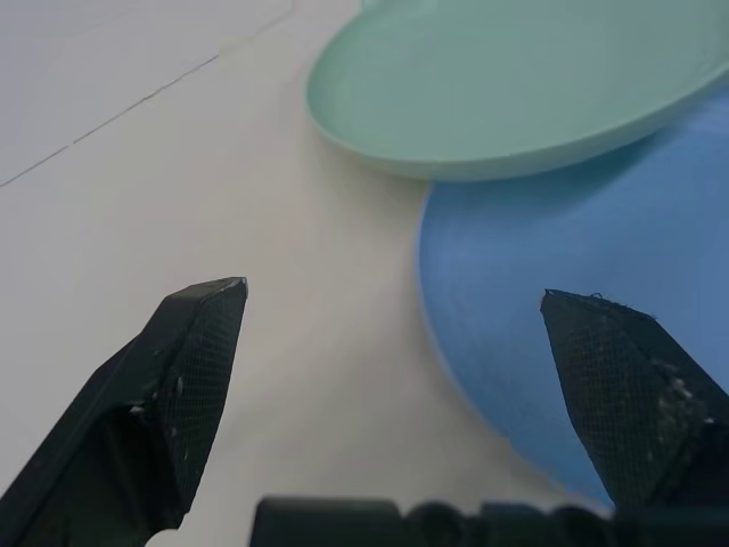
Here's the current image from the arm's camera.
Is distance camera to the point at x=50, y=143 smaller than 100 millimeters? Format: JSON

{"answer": false}

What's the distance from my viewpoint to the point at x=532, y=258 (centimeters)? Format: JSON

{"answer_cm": 17.4}

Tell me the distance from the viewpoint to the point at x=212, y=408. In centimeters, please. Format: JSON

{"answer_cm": 8.0}

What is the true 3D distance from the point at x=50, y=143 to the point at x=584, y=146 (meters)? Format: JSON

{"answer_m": 0.358}

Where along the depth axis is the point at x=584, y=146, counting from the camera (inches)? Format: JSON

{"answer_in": 6.2}

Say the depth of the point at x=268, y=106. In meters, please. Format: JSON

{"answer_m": 0.277}

